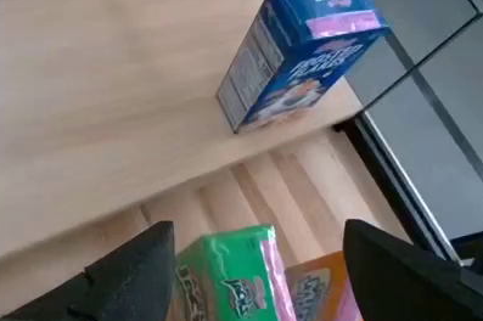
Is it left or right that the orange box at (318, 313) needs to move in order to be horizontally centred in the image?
Left

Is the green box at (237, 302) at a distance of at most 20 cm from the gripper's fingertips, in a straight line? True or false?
True

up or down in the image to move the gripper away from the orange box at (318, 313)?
Up

